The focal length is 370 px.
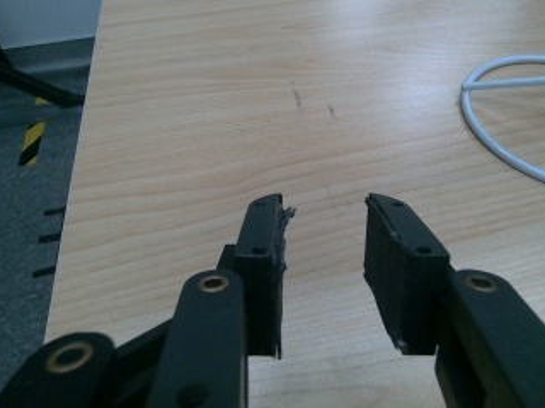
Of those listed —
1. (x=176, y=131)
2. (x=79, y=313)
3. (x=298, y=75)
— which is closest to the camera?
(x=79, y=313)

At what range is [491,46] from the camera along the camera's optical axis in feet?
0.960

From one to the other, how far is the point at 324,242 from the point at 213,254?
58 mm

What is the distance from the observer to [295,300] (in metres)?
0.175

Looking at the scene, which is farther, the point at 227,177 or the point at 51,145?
the point at 51,145

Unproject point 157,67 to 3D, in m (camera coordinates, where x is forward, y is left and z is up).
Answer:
(0.297, 0.091, 0.109)

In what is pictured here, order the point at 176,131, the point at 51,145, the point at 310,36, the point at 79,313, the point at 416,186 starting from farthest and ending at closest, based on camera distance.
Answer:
the point at 51,145, the point at 310,36, the point at 176,131, the point at 416,186, the point at 79,313

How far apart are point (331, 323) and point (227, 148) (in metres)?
0.127

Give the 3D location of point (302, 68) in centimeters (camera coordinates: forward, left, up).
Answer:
(28.5, -2.3, 10.5)

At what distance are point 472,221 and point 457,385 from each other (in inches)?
5.92

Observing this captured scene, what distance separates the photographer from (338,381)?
15.2 centimetres

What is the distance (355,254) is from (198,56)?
21.2 cm

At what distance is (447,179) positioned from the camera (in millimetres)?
213

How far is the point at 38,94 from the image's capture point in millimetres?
1143

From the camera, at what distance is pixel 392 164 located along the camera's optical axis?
0.222 meters

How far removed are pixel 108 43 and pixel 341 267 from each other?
281 millimetres

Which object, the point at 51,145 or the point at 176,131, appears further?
the point at 51,145

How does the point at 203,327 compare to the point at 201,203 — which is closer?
the point at 203,327

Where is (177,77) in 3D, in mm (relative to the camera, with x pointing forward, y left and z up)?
(287, 72, 98)

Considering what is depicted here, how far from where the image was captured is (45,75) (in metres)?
1.317

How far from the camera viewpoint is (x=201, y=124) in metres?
0.253

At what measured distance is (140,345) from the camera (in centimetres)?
6.8

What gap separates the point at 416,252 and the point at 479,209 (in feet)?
0.491
